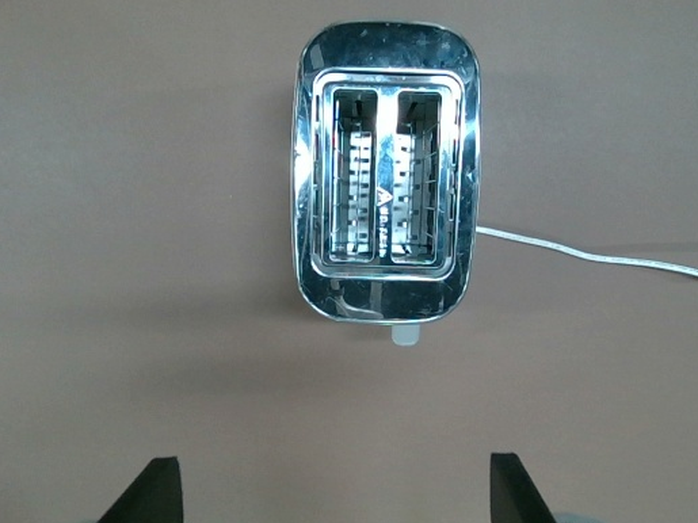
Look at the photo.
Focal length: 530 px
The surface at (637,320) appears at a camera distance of sixty-one centimetres.
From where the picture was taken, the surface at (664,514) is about sixty-four centimetres away.
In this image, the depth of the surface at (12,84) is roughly sixty-one centimetres.
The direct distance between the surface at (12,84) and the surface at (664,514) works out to ninety-five centimetres.
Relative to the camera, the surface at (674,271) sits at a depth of sixty centimetres.
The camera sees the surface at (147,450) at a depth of sixty-six centimetres.
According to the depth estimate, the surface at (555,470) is sixty-four centimetres from the camera.
